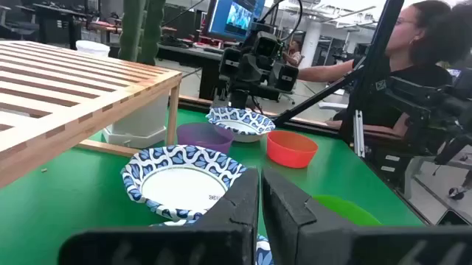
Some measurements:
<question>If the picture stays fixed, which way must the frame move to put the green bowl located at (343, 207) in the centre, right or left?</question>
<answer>right</answer>
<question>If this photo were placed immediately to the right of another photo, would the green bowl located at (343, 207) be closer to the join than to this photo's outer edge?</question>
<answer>no</answer>
